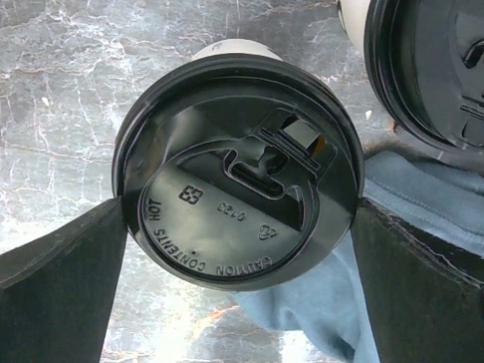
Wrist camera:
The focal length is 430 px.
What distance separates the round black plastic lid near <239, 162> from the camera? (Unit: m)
0.136m.

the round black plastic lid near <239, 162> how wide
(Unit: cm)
8.1cm.

